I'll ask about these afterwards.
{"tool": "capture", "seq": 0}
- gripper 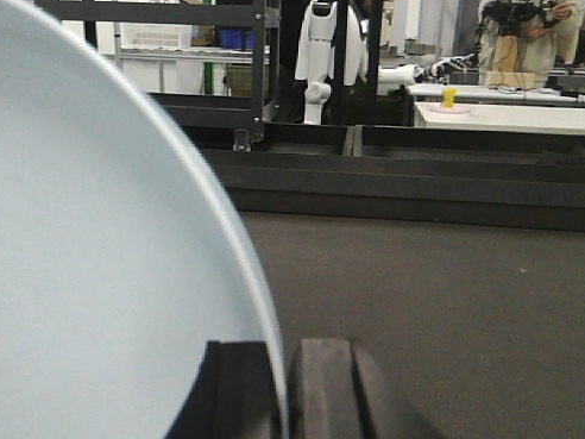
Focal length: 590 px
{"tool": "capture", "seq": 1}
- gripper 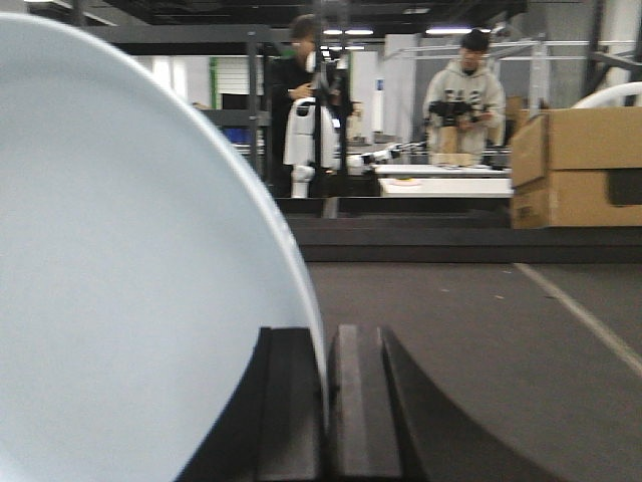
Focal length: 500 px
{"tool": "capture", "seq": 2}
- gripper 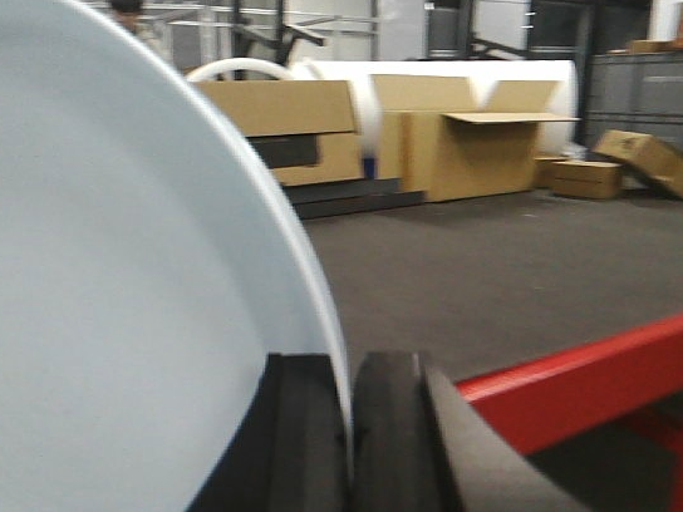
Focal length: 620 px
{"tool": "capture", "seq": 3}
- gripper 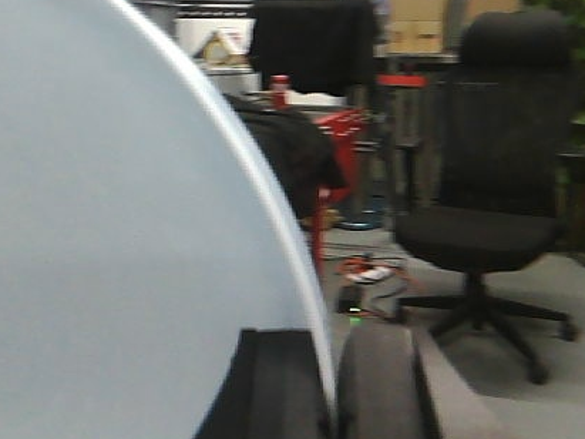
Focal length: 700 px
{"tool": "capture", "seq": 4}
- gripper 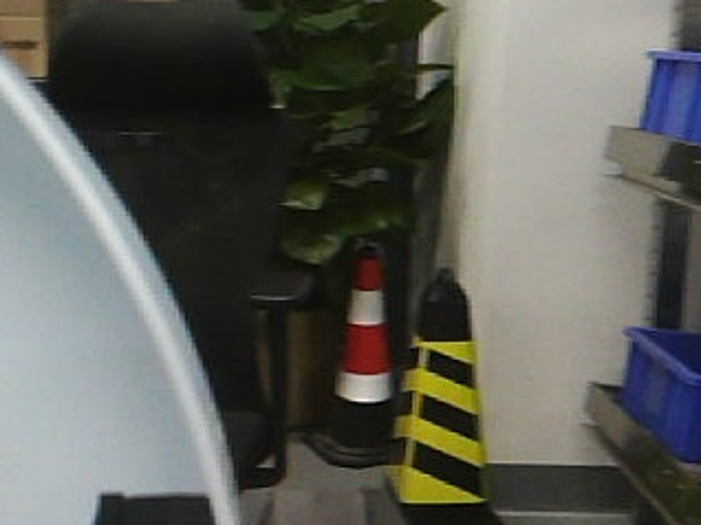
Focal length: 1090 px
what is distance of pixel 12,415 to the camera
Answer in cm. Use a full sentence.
Pixel 12,415 appears at a camera distance of 13.0 centimeters.

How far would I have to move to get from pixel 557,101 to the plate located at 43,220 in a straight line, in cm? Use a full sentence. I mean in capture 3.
Between pixel 557,101 and the plate located at 43,220, the distance is 247.7 centimeters.

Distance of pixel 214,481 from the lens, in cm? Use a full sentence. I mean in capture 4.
The image puts pixel 214,481 at a depth of 10.7 centimeters.

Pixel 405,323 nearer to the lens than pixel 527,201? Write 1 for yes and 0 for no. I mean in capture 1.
1

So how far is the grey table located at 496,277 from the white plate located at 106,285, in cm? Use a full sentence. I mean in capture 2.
Between the grey table located at 496,277 and the white plate located at 106,285, the distance is 98.8 centimeters.

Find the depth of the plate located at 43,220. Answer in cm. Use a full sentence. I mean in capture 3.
The camera sees the plate located at 43,220 at a depth of 14.9 centimeters.

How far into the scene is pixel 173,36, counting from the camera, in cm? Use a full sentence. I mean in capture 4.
Looking through the camera, pixel 173,36 is about 169.6 centimeters away.

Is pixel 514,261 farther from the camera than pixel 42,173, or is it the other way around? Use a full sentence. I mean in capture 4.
Of pixel 514,261 and pixel 42,173, the camera is farther from pixel 514,261.

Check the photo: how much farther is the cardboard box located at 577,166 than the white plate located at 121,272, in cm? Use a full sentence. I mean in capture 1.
With the white plate located at 121,272 set to zero depth, the cardboard box located at 577,166 sits at 103.0 centimeters.

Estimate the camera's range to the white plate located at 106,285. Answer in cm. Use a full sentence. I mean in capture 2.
The white plate located at 106,285 sits 15.0 centimeters from the camera.

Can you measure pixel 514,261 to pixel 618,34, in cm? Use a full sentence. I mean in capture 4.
From pixel 514,261 to pixel 618,34 it is 52.6 centimeters.

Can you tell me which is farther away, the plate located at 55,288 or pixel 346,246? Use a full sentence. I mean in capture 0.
Out of the plate located at 55,288 and pixel 346,246, the one further from the camera is pixel 346,246.

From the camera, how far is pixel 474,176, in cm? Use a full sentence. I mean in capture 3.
The estimated depth of pixel 474,176 from the camera is 259.7 centimeters.

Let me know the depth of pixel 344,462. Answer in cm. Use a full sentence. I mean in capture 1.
Seen from the camera, pixel 344,462 lies at a depth of 7.6 centimeters.

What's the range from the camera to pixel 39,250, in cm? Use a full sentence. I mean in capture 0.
The image puts pixel 39,250 at a depth of 13.8 centimeters.

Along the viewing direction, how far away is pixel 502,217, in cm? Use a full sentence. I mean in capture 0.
The image puts pixel 502,217 at a depth of 101.7 centimeters.

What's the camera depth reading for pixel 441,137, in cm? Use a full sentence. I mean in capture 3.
Pixel 441,137 appears at a camera distance of 264.7 centimeters.

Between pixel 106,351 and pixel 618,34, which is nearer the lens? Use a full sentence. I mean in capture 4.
For pixel 618,34 versus pixel 106,351, closer to the camera is pixel 106,351.

